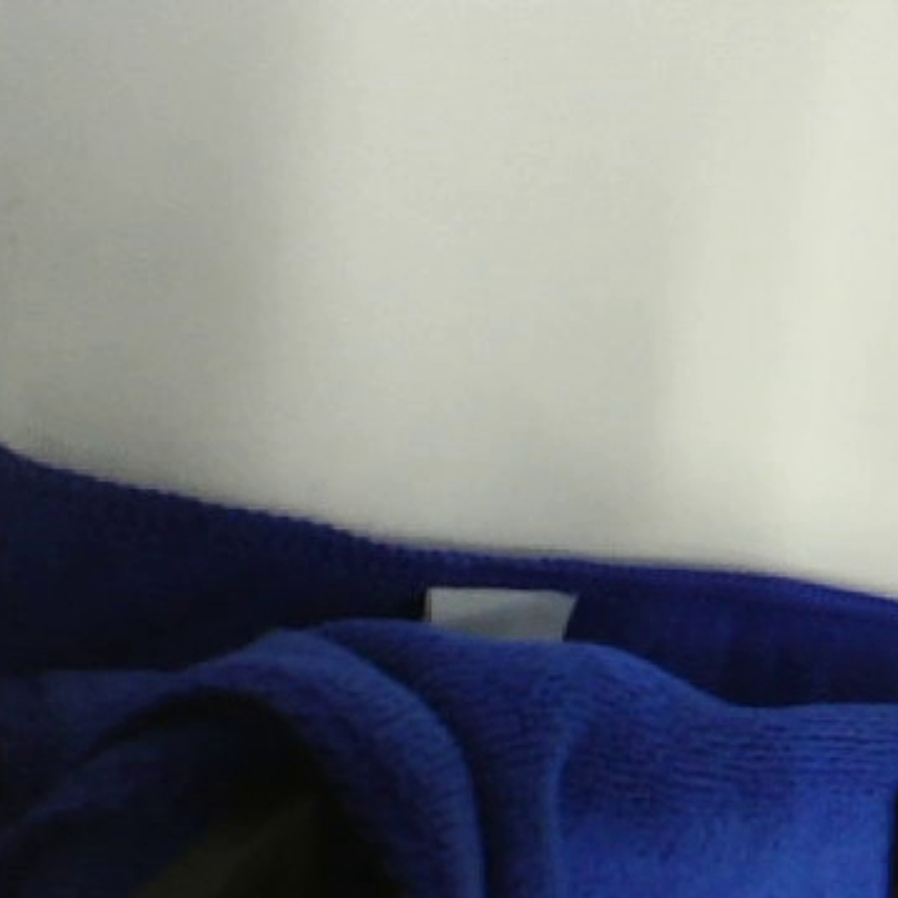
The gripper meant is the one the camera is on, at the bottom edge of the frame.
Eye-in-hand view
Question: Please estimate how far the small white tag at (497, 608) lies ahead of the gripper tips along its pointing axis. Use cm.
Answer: Approximately 6.0 centimetres

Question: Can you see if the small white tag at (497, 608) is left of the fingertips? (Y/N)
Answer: Y

